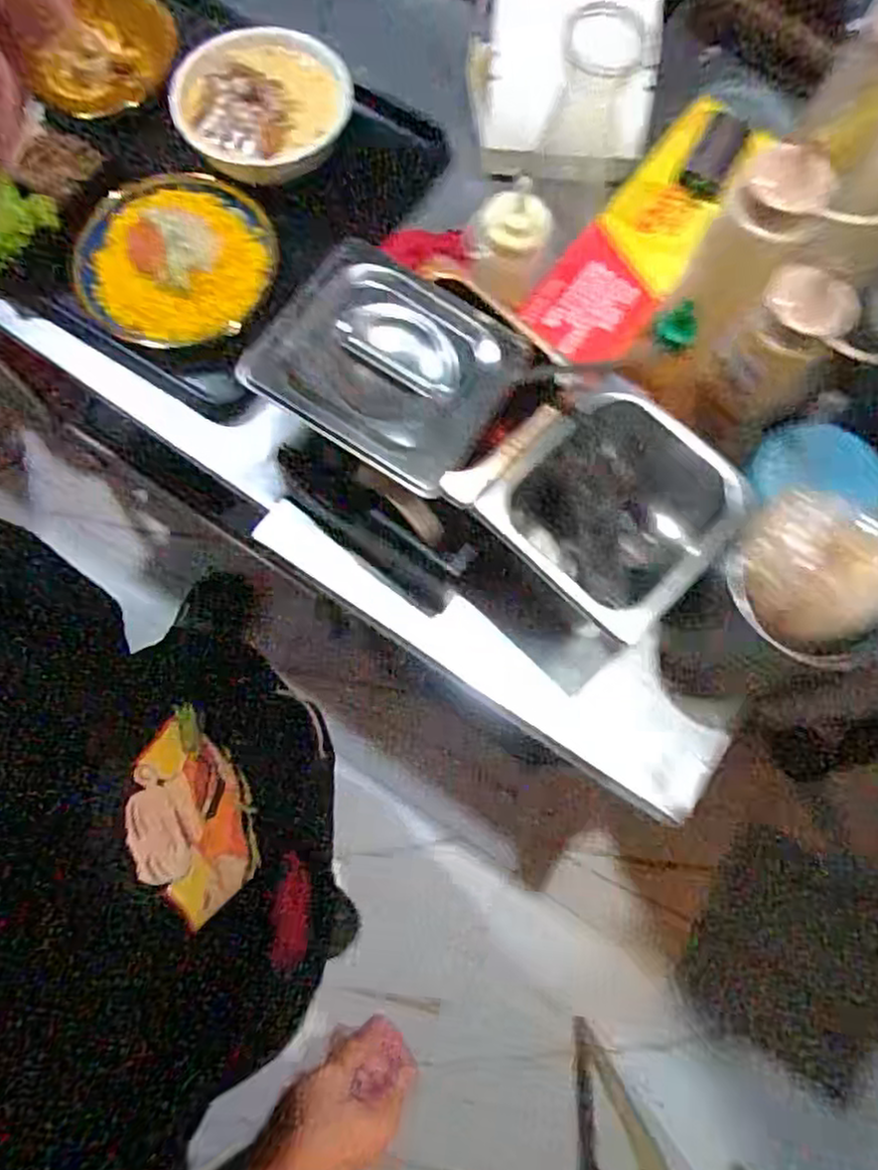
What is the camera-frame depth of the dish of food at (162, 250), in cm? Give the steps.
Edges: (70, 264), (279, 263)
Actual size parallel to the image plane ~ 22.2 cm
Size in pixels = sqrt((279 - 70)**2 + (264 - 263)**2) = 209 px
Focal length ~ 730 px
Distance = focal length * actual size / size in pixels = 730 * 22.2 / 209 = 77.5 cm
